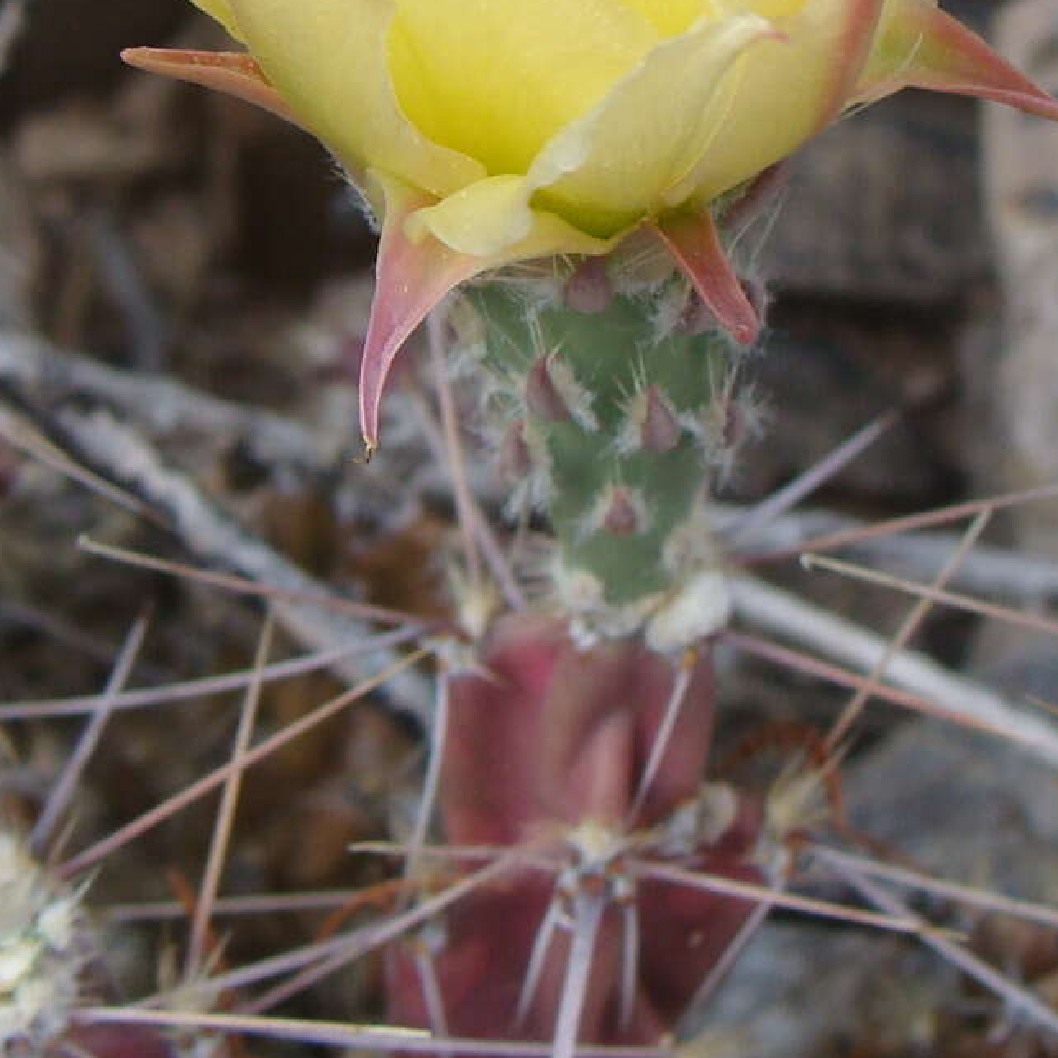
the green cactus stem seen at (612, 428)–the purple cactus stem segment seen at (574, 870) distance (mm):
24
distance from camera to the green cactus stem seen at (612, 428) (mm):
164
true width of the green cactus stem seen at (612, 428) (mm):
12
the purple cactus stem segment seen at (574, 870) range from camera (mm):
169
